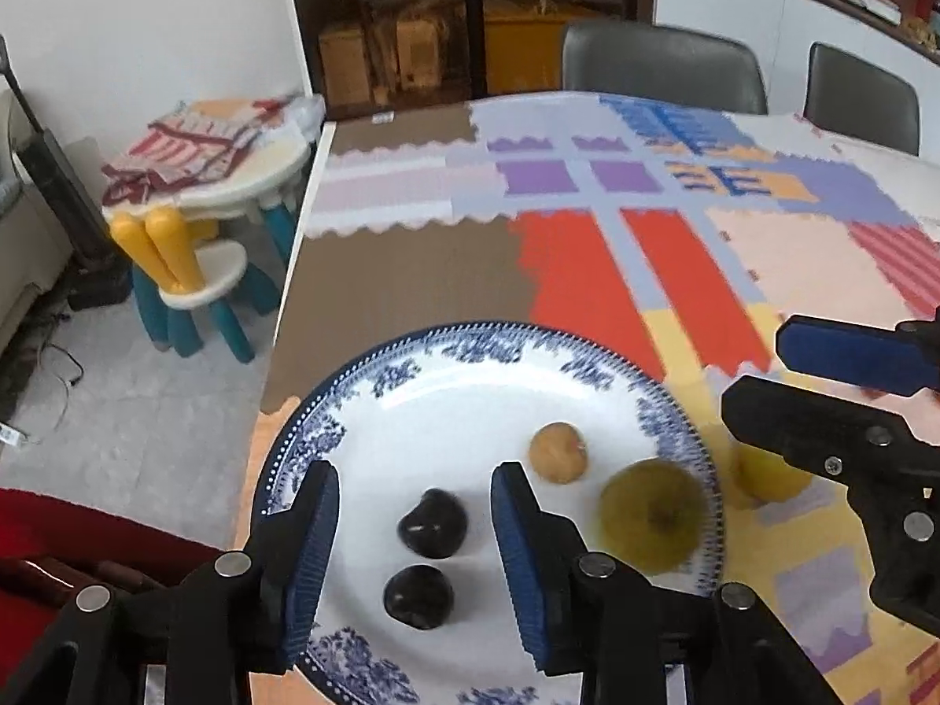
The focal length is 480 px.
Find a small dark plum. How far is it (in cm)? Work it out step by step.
Position in the image: (435, 529)
Edges: (414, 552), (458, 500)
Span in pixels = √((458 - 414)² + (552 - 500)²) = 68 px
Actual span ≈ 2.8 cm
Depth = focal length × actual span / span in pixels = 480 × 2.8 / 68 = 19.8 cm
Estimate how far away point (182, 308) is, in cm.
113.3
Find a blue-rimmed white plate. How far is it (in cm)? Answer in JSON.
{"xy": [430, 408], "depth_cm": 24.8}
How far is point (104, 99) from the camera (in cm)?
123.4
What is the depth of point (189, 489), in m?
1.027
